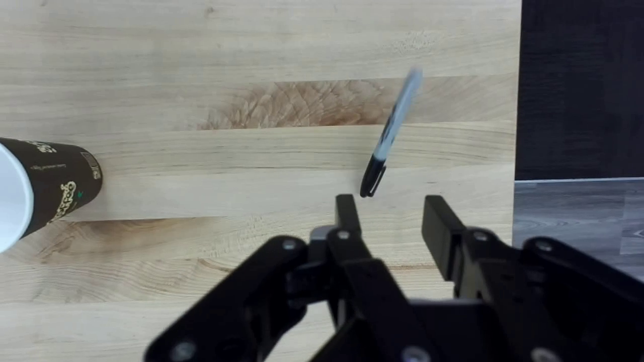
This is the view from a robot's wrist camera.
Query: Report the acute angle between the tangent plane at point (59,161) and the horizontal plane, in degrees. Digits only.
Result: 81
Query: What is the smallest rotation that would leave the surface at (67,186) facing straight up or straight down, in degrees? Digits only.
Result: 81
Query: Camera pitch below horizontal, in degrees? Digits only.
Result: 82
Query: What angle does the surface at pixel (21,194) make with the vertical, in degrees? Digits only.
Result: 86
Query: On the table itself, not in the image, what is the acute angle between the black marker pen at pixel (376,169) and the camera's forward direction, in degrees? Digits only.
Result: 25
